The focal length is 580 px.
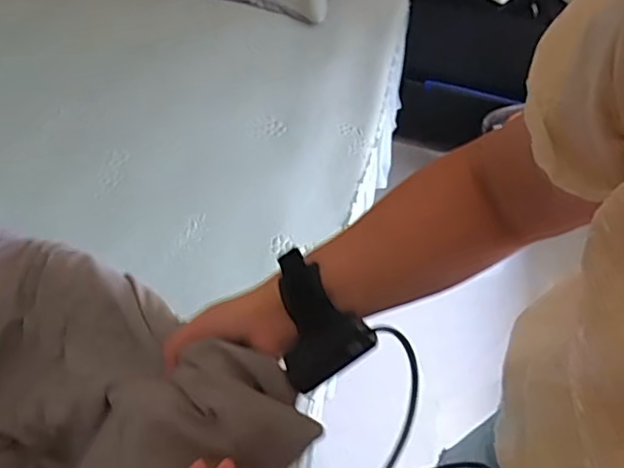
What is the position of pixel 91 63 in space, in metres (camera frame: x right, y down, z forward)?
(-0.458, -0.353, 1.153)

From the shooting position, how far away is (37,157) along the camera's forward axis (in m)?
1.02

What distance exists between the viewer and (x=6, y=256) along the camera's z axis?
0.76 m

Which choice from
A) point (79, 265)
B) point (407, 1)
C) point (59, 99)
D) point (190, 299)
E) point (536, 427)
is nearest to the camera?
point (536, 427)

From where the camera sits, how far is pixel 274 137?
1092 mm

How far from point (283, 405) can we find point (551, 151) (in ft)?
0.88

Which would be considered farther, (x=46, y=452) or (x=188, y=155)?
(x=188, y=155)

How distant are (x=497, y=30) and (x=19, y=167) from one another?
43.57 inches

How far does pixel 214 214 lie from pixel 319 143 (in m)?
0.24

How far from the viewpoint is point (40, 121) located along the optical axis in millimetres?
1057

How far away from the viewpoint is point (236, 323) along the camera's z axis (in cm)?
47.2

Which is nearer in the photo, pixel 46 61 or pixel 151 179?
pixel 151 179

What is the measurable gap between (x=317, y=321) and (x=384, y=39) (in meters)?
1.02

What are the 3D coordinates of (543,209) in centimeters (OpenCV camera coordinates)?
(16.8, -1.9, 44.0)

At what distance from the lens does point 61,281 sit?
0.68 meters

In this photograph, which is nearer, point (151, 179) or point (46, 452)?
point (46, 452)

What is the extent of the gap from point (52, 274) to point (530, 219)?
54.8cm

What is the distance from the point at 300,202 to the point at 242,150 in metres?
0.15

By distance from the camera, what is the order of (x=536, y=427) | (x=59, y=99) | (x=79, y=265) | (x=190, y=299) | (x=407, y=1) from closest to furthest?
(x=536, y=427)
(x=79, y=265)
(x=190, y=299)
(x=59, y=99)
(x=407, y=1)

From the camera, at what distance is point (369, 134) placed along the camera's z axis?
1.14m

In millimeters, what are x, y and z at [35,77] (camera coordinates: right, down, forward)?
(-554, -314, 1109)

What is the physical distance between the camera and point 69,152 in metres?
1.03

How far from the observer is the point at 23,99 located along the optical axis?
3.558 feet
